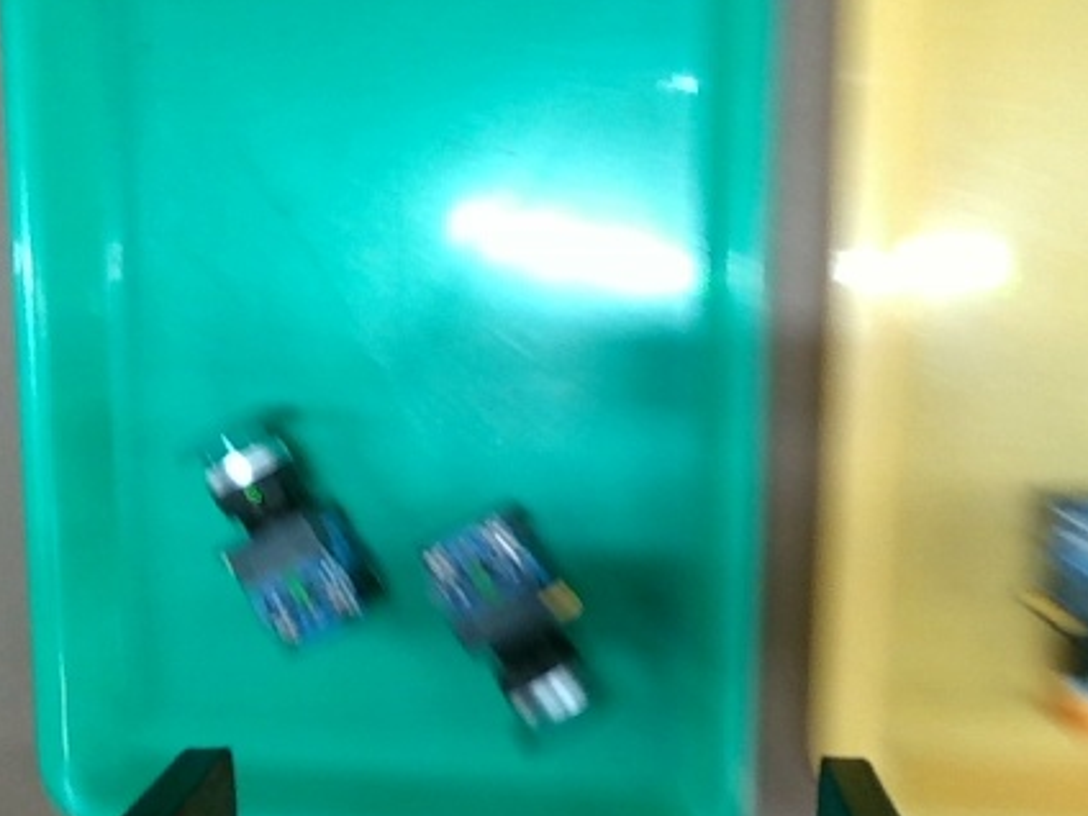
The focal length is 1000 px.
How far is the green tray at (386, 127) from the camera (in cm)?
33.7
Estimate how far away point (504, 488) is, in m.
0.35
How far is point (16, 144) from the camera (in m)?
0.33
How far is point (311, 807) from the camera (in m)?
0.36
